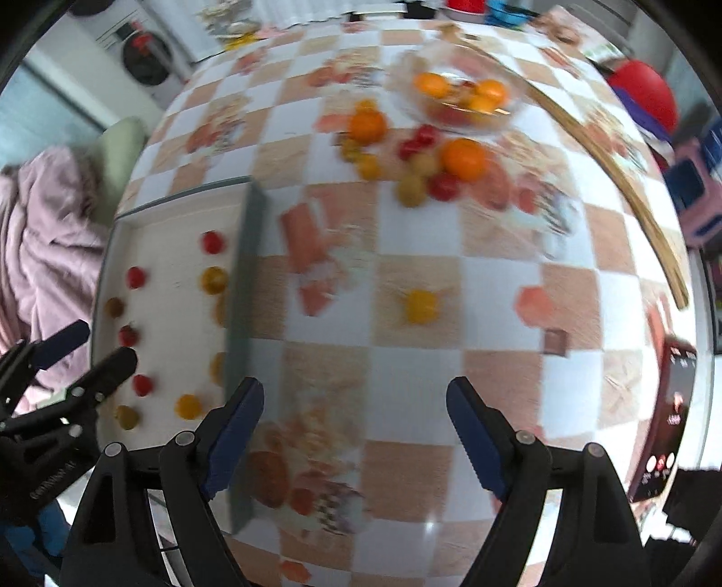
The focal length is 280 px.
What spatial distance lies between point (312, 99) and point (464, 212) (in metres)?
0.216

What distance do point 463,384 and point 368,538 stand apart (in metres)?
0.166

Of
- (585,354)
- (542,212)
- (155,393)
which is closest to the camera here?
(585,354)

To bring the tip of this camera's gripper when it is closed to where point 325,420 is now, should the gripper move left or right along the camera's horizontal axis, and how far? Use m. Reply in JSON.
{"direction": "left", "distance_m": 0.021}

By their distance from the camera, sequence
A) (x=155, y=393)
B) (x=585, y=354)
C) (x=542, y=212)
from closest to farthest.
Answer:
(x=585, y=354) → (x=542, y=212) → (x=155, y=393)

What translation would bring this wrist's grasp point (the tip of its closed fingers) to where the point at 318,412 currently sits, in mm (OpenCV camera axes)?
(-27, 38, 58)

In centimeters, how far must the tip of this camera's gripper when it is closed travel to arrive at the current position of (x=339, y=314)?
7.6

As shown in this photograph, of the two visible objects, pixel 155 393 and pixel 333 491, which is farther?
pixel 155 393

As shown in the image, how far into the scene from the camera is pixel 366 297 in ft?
0.644

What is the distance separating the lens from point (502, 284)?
18.0 cm

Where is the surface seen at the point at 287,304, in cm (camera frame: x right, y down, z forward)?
(-5.0, -0.3, 20.5)

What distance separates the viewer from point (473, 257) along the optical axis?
18.8 centimetres

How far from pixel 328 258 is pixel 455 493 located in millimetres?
201

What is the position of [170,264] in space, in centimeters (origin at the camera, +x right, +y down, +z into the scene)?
(-18.2, -4.4, 23.0)

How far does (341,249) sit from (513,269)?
0.429 ft

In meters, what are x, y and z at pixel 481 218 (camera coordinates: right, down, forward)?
(0.098, -0.070, 0.191)

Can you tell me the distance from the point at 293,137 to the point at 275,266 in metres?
0.142

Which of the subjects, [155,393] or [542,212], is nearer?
[542,212]

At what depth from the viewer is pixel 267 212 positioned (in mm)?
224

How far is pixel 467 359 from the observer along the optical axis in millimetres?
176

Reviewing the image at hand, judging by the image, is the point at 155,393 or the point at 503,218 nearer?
the point at 503,218

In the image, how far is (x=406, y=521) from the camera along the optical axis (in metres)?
0.160

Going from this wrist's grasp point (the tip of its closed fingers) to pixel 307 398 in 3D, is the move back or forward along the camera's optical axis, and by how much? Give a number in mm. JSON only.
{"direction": "forward", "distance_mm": 61}

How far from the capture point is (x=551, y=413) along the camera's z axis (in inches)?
6.15

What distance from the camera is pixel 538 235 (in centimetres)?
18.1

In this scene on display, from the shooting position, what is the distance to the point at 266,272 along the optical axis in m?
0.214

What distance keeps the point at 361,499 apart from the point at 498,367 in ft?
0.451
